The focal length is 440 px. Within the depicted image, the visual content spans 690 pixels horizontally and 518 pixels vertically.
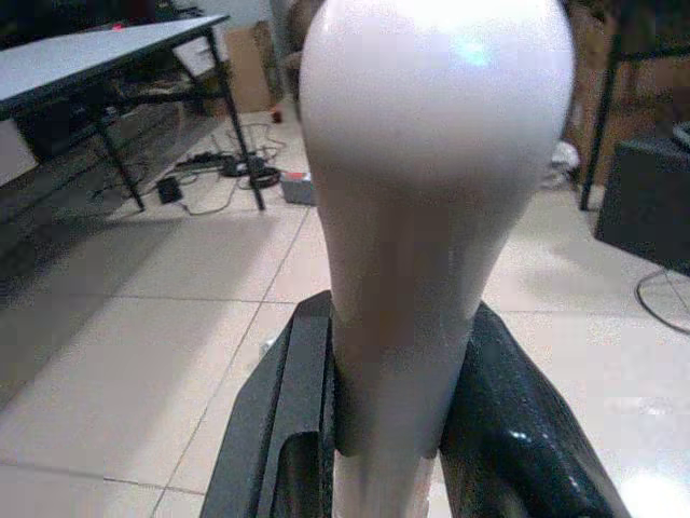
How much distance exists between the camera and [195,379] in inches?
39.83

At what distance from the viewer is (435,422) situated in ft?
0.23

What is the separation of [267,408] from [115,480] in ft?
3.25

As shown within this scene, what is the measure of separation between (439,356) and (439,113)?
0.108 ft

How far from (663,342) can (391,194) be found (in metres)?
1.11

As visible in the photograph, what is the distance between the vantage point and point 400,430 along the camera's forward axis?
2.78 inches

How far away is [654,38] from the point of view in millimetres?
1105

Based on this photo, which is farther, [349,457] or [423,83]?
[349,457]

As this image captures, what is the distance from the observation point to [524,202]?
64 mm

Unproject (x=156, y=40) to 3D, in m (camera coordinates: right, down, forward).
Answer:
(-0.448, -0.511, 1.024)

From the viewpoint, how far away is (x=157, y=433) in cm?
91.3

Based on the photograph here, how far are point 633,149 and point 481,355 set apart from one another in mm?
1199

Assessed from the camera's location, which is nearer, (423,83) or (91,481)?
(423,83)

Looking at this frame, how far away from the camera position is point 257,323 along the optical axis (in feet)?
3.73

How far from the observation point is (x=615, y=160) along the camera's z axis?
108.3 centimetres

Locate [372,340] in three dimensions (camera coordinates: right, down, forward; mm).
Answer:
(3, 11, 61)

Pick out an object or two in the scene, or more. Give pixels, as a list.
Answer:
- pale rounded handle (430, 194)
